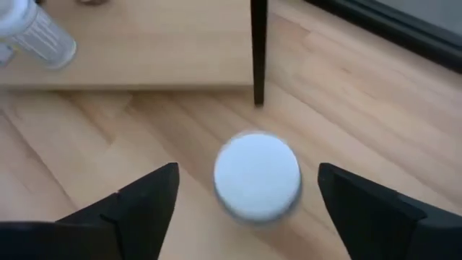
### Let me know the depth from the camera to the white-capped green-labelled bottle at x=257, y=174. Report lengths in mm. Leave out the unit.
136

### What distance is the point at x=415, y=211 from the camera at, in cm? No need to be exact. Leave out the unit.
6

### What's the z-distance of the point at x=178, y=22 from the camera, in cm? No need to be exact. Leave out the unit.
28

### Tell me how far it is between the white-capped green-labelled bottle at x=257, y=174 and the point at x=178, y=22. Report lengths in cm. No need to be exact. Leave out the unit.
22

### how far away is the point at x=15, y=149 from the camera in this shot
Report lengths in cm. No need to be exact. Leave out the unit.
30

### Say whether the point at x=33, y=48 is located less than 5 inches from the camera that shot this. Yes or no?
no

